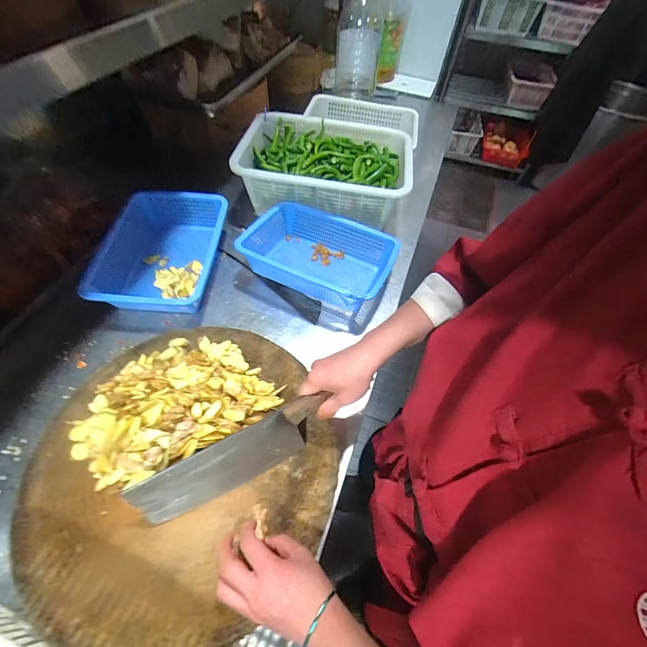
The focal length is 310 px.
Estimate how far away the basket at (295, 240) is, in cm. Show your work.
Opposite edges: (253, 222), (384, 283)
Physical span ≈ 32.6 cm
Span in pixels = √((384 − 253)² + (283 − 222)²) = 145 px
Distance from the camera = focal length × physical span / span in pixels = 310 × 32.6 / 145 = 69.7 cm
